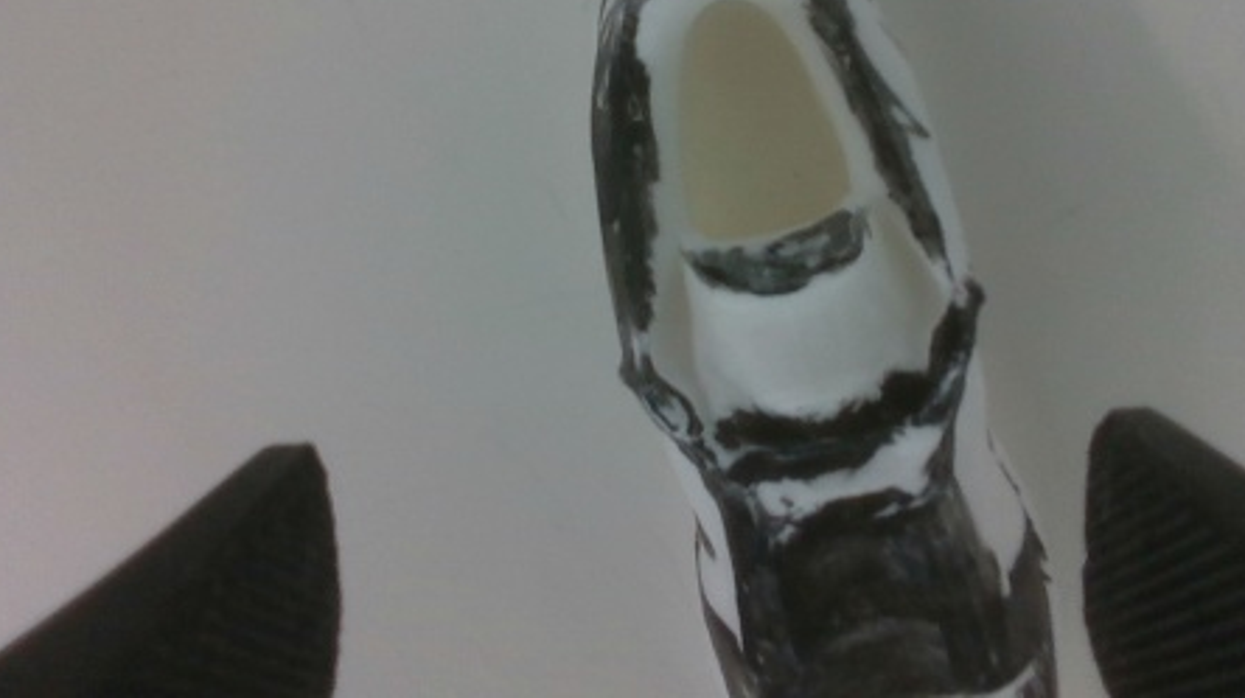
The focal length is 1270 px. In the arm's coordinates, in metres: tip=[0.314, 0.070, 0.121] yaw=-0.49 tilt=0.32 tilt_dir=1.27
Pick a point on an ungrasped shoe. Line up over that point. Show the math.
Ungrasped shoe: at (800, 276)
Where the gripper would land: (742, 411)
Error right in the picture ~ 0.008 m
Error up in the picture ~ 0.018 m
Picture right, in the arm's axes = (cos(yaw), sin(yaw)) = (cos(-0.49), sin(-0.49)) = (0.882, -0.471)
Picture up, in the arm's axes = (-sin(yaw), cos(yaw)) = (0.471, 0.882)
Move = error right * picture right + error up * picture up = 0.008 * (0.882, -0.471) + 0.018 * (0.471, 0.882) = (0.016, 0.012) m
New position = tip + move = (0.314, 0.070) + (0.016, 0.012) = (0.330, 0.082) m
Length of the move = sqrt(0.016**2 + 0.012**2) = 0.02000 m
Lined up to begin with (within 0.02 m)? 0.02000 >= 0.02, so no
